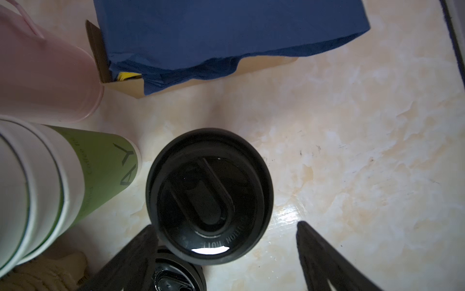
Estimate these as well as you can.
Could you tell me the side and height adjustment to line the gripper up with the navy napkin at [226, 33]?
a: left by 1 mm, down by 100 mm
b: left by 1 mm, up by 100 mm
b
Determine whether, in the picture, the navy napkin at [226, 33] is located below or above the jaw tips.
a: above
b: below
a
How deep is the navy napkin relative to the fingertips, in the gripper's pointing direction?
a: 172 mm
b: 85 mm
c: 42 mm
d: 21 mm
b
